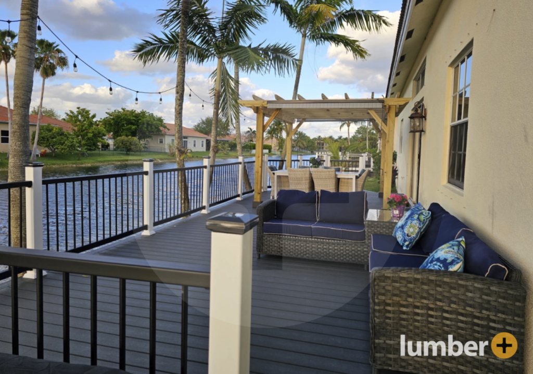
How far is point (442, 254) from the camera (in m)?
2.199
